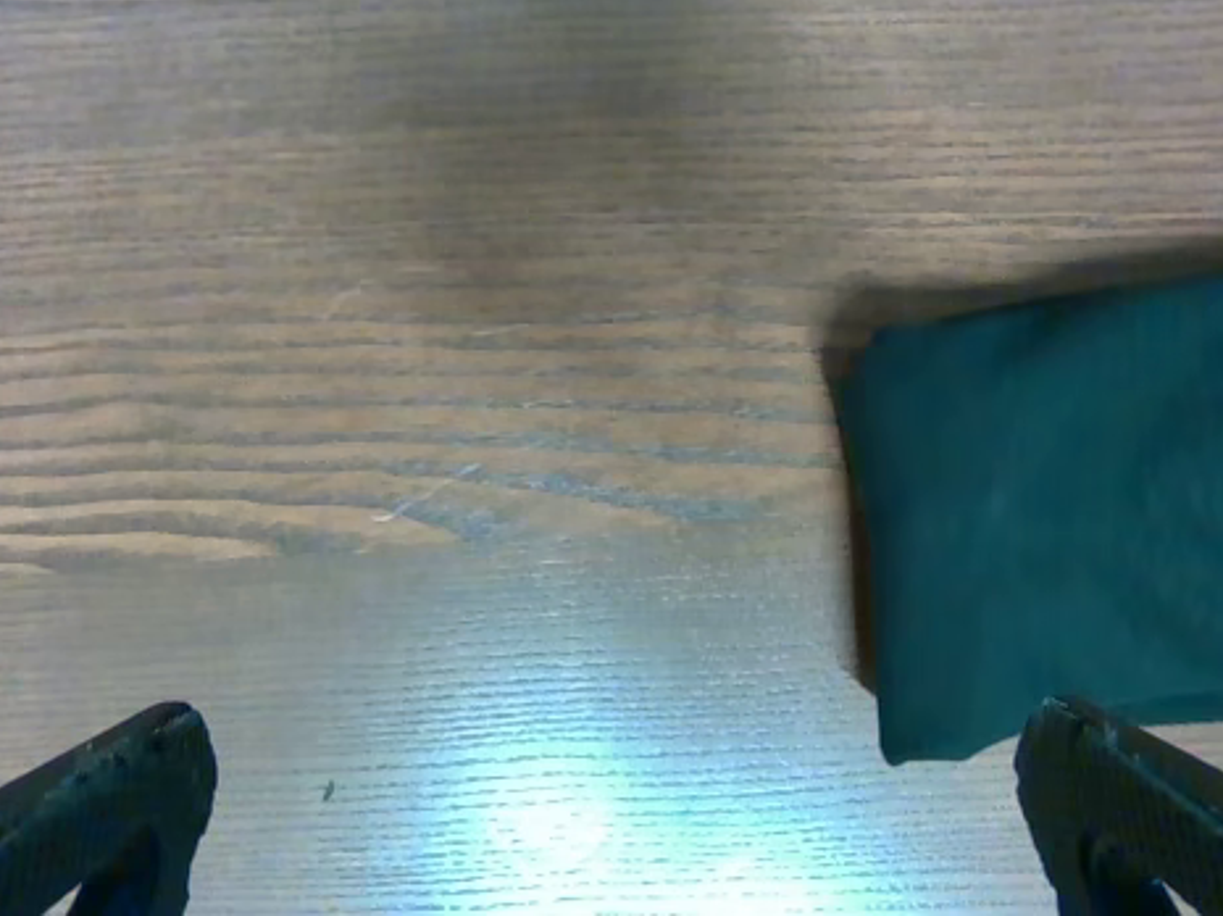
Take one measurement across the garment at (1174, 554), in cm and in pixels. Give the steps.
Actual span ≈ 14.3 cm
Edges: (1142, 290), (1195, 716)
Span in pixels = sqrt((1195 - 1142)^2 + (716 - 290)^2) = 429 px
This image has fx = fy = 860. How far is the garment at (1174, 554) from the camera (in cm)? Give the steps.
Depth = focal length * actual span / span in pixels = 860 * 14.3 / 429 = 28.7 cm
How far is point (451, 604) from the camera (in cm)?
28.5
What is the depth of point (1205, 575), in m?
0.276
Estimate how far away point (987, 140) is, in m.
0.298
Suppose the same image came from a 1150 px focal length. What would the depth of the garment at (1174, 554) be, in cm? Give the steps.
Depth = focal length * actual span / span in pixels = 1150 * 14.3 / 429 = 38.3 cm
